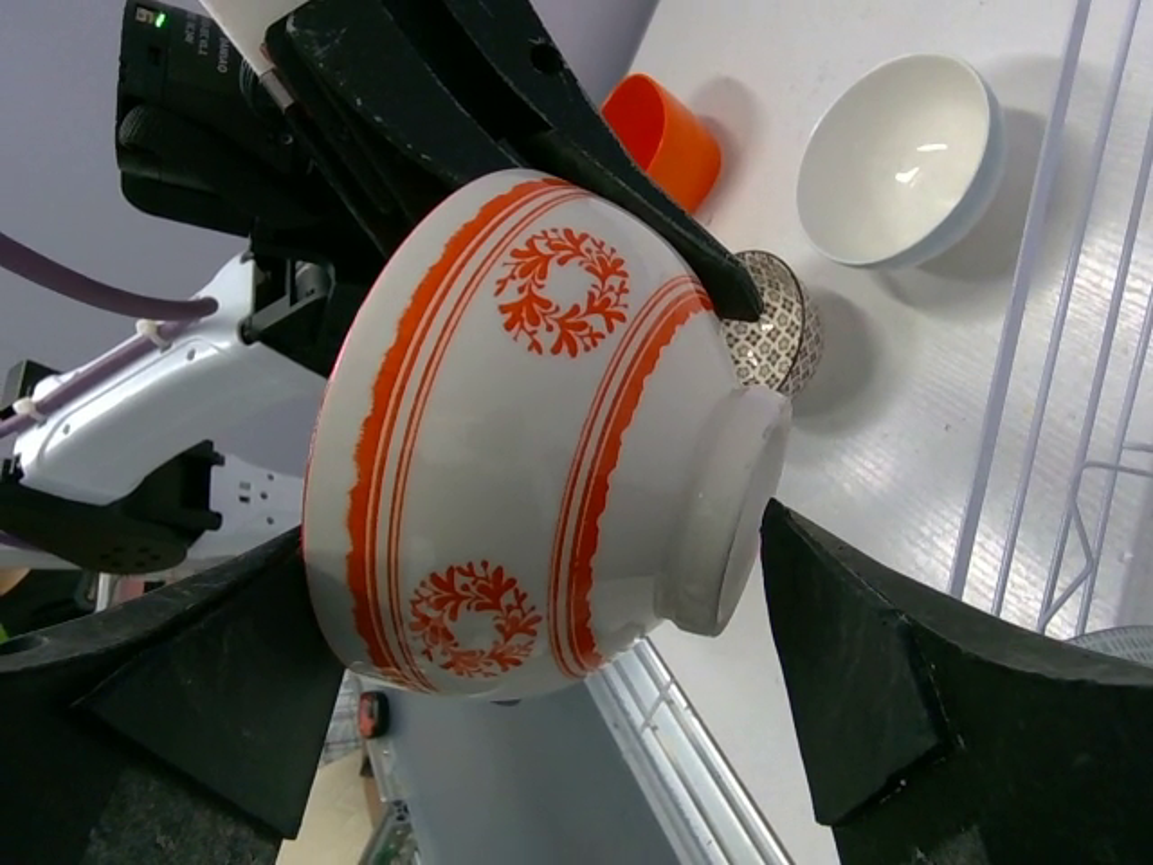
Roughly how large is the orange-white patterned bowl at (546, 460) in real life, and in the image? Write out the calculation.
Physical size ≈ 9.2 cm
Edges: (471, 694), (622, 211)
Size in pixels = √((622 − 471)² + (694 − 211)²) = 506 px
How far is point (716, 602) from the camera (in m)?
0.12
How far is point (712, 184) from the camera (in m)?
0.60
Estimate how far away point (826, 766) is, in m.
0.11
